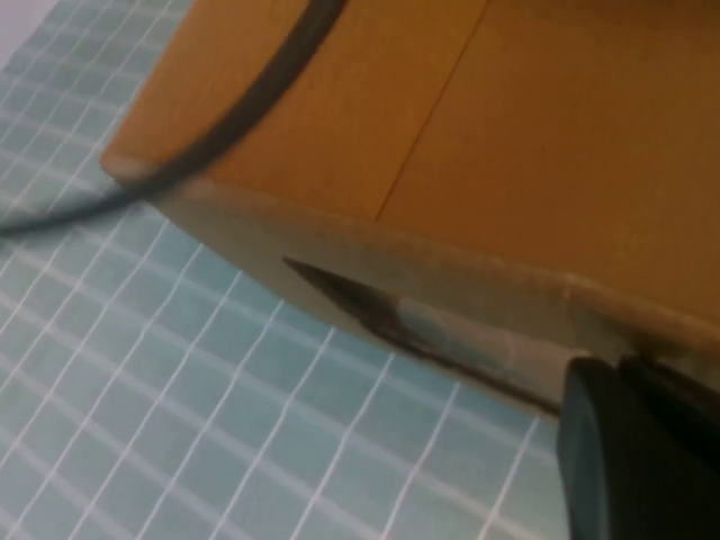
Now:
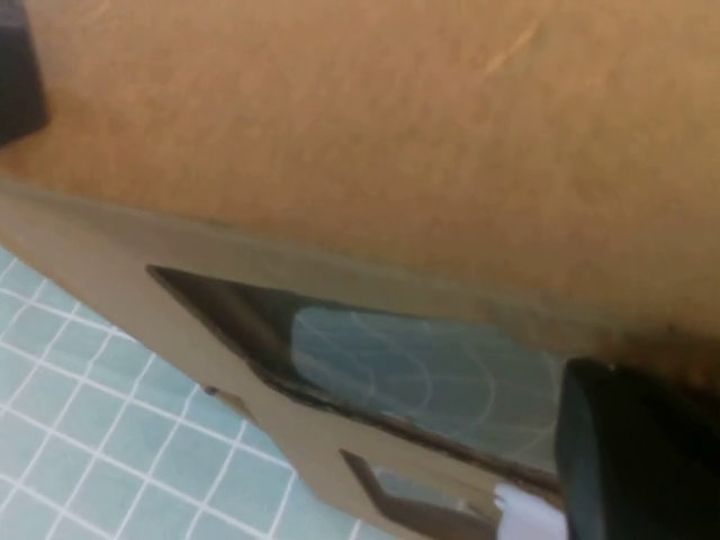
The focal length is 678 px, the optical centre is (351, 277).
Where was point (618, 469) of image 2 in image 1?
on the gripper
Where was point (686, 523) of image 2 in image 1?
on the gripper
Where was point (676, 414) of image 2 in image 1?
on the gripper
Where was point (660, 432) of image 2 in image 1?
on the gripper
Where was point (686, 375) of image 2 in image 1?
on the gripper
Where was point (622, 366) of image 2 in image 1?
on the gripper
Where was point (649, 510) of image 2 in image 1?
on the gripper
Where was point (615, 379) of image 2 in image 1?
on the gripper
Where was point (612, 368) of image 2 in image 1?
on the gripper
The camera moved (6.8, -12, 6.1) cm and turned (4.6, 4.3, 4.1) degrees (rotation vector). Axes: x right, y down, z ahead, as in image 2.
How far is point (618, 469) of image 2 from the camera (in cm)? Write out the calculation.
Same point in image 1: it moves with the camera, so can't triangulate
Depth ~ 7.3 cm
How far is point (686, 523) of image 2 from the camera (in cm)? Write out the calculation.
Same point in image 1: it moves with the camera, so can't triangulate
Depth ~ 5.9 cm
